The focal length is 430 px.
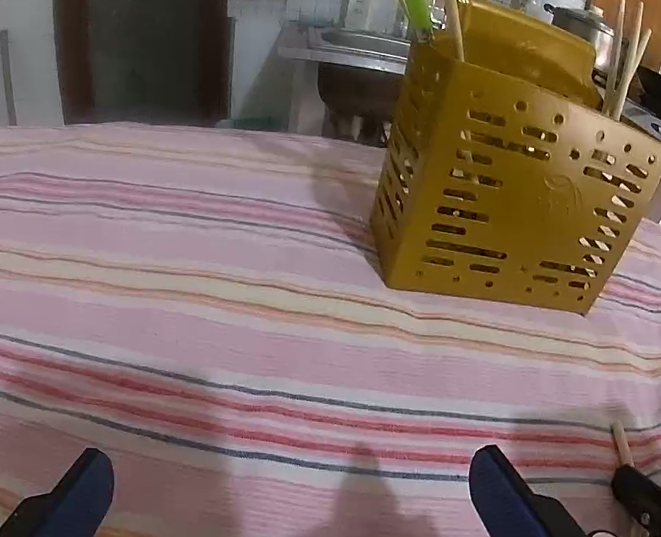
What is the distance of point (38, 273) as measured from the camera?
20.1cm

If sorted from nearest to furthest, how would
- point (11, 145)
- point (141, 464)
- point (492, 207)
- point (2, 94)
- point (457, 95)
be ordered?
point (141, 464), point (457, 95), point (492, 207), point (11, 145), point (2, 94)

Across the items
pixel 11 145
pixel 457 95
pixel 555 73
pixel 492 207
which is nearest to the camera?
pixel 457 95

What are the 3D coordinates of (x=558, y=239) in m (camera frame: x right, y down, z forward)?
(0.132, -0.021, 0.228)

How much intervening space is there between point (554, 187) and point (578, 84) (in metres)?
0.104

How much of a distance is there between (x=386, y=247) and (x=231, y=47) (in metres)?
1.343

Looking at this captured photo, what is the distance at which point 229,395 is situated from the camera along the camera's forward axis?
0.169 m

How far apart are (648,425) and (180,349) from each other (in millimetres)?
258

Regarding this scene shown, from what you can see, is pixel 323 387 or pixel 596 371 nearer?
pixel 323 387

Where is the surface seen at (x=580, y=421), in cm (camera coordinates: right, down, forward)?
(13.1, 7.3, 18.8)

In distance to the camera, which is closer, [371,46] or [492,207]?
[492,207]

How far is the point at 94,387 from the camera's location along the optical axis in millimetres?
158

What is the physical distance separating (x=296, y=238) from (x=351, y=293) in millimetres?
53

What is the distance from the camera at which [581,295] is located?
257mm

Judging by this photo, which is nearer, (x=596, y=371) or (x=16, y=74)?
(x=596, y=371)

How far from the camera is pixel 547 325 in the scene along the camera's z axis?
0.245 metres

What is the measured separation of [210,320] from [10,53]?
1.729 meters

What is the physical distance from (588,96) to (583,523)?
259mm

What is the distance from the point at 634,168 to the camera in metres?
0.199

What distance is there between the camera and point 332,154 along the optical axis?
36.5 centimetres

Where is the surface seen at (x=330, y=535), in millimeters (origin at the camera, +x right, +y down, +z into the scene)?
(2, 92, 131)

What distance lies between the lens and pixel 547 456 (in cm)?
17.0

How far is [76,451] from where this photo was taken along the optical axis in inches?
5.26
